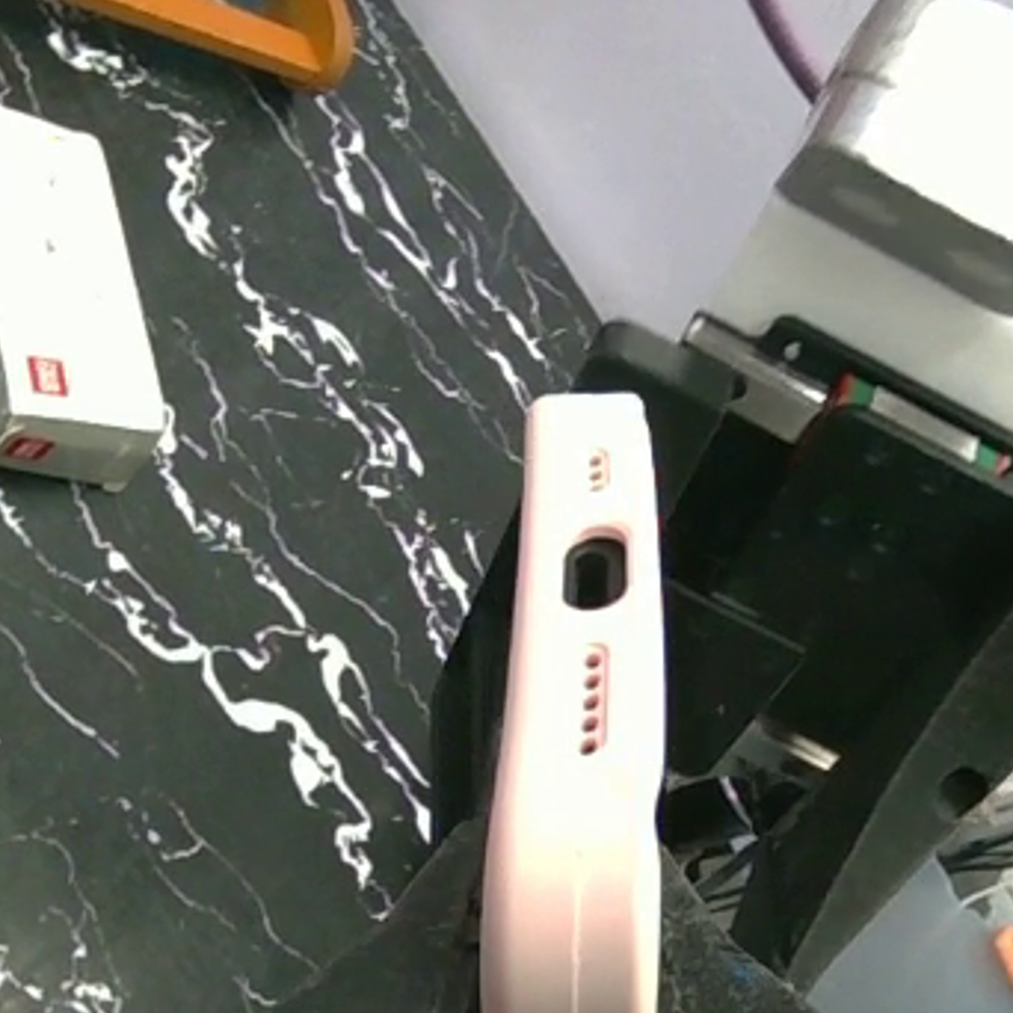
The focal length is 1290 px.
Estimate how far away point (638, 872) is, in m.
0.092
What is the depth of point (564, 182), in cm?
72.0
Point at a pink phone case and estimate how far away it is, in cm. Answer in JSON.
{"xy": [584, 682], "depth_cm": 10.3}
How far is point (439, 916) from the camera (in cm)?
10.8
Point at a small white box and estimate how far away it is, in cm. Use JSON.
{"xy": [34, 279], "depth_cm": 39.1}
